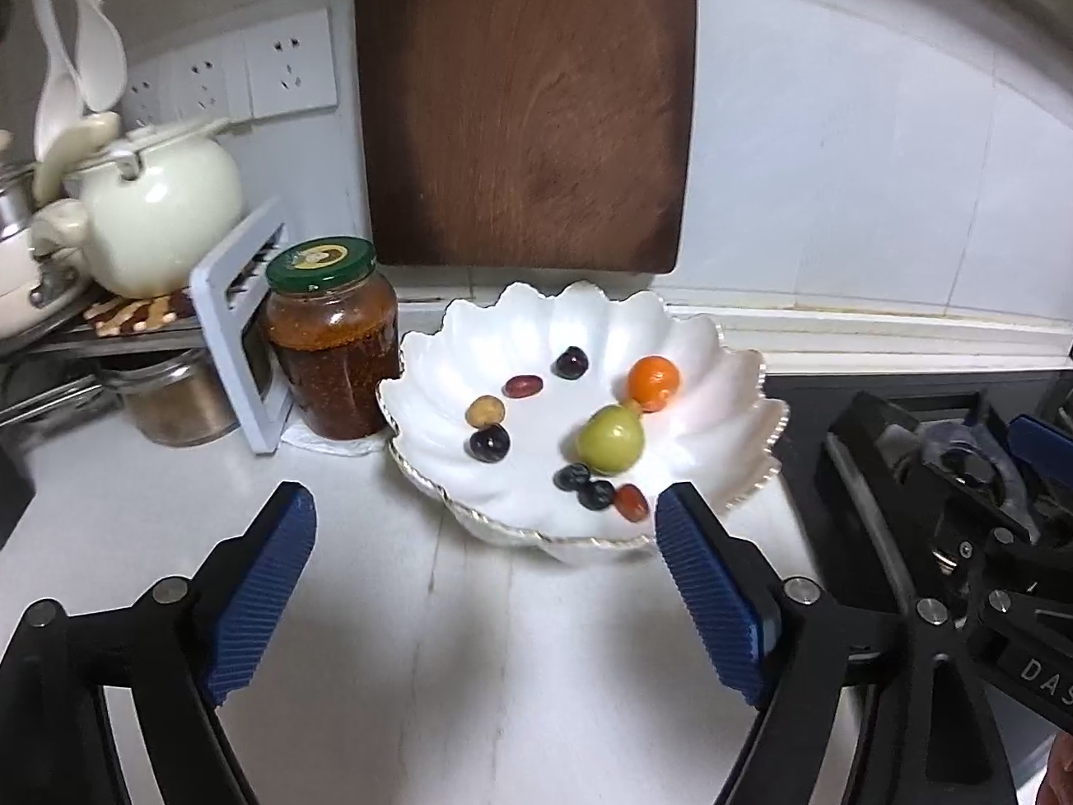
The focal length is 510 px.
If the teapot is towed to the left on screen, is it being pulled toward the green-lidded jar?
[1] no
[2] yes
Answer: [1] no
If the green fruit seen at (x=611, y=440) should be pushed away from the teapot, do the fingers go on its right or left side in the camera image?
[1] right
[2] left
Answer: [2] left
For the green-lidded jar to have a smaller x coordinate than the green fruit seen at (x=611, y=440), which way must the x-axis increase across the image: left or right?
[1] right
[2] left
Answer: [1] right
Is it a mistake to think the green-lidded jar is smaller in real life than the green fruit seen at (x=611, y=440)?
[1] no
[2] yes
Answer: [2] yes
